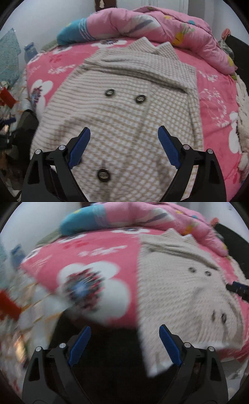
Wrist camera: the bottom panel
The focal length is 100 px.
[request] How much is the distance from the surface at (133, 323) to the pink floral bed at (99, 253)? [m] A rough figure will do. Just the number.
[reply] 0.27
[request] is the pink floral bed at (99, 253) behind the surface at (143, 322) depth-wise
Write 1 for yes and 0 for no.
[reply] 1
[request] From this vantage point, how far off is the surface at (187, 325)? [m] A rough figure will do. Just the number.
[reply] 0.17
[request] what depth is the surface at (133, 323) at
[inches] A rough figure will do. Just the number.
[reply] 8
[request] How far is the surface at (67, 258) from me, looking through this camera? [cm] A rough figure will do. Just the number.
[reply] 32
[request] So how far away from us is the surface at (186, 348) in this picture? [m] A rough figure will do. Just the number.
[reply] 0.06
